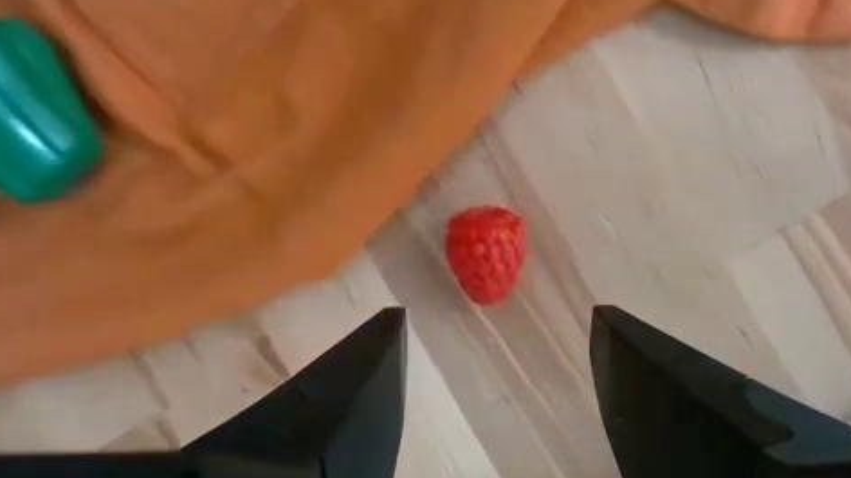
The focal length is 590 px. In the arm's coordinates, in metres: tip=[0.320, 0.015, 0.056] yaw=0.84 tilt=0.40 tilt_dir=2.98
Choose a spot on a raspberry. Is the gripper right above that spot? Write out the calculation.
Raspberry: at (484, 251)
Where the gripper would land: (537, 287)
Gap right in the picture ≈ -0.012 m
Gap up in the picture ≈ 0.012 m
Picture right, in the arm's axes = (cos(yaw), sin(yaw)) = (cos(0.84), sin(0.84)) = (0.667, 0.745)
Picture up, in the arm's axes = (-sin(yaw), cos(yaw)) = (-0.745, 0.667)
Move = gap right × picture right + gap up × picture up = -0.012 × (0.667, 0.745) + 0.012 × (-0.745, 0.667) = (-0.017, -0.001) m
Goal = tip + move = (0.320, 0.015) + (-0.017, -0.001) = (0.303, 0.014) m
Distance to move = √((-0.017)² + (-0.001)²) = 0.017 m
Lined up (within 0.02 m)? 0.017 < 0.02, so yes
